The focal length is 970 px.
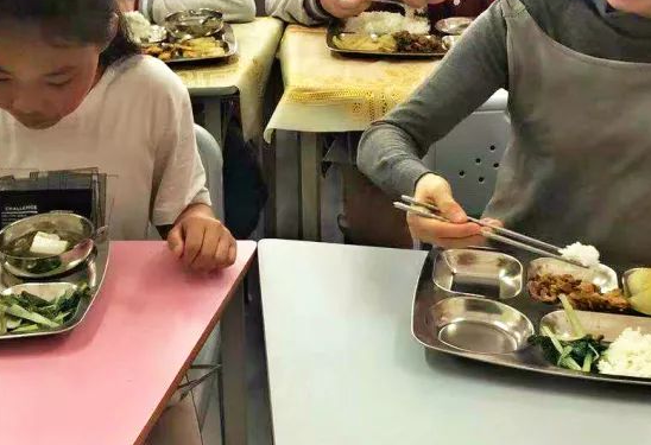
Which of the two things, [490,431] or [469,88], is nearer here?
[490,431]

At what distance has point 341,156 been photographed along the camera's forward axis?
1923 millimetres

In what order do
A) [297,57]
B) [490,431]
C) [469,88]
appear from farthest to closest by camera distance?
[297,57], [469,88], [490,431]

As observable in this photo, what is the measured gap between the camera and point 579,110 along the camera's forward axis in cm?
129

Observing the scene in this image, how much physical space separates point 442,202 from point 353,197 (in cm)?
86

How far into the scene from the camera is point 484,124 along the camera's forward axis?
164 cm

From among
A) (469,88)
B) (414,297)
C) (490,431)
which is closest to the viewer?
(490,431)

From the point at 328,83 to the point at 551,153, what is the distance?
0.64 meters

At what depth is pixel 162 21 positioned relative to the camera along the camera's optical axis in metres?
2.24

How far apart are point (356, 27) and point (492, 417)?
1392mm

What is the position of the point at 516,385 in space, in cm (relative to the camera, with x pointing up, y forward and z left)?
(-16, 97, -18)

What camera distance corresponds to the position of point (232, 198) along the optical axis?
7.03 feet

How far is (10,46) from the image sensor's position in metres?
1.14

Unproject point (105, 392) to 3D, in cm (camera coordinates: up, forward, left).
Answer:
(-17, 93, 21)

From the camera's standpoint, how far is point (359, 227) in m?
2.04

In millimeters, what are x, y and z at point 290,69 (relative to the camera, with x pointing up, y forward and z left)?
(311, 1971, 72)

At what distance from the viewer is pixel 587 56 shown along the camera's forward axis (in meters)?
1.26

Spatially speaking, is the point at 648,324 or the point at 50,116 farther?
the point at 50,116

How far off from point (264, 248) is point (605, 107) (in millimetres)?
474

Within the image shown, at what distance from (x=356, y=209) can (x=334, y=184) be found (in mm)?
662

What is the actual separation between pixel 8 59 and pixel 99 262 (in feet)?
0.88

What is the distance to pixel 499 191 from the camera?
1416 millimetres

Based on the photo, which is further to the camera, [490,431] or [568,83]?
[568,83]
